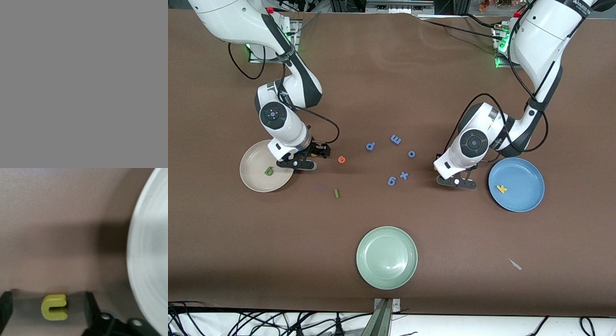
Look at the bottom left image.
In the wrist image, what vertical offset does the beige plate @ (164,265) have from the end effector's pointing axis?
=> 4.1cm up
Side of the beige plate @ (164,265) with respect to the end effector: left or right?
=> right
